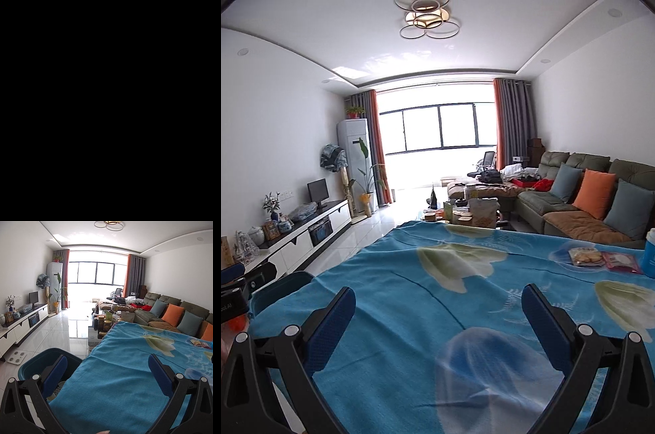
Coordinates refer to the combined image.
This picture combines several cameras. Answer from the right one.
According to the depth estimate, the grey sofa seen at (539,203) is 1777mm from the camera.
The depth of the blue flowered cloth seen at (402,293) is 268mm.
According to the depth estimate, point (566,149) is 2489mm from the camera.
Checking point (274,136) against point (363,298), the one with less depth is point (363,298).
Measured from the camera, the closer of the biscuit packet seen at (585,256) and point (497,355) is point (497,355).
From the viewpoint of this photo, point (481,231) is 435mm away.
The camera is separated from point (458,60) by 2550mm.
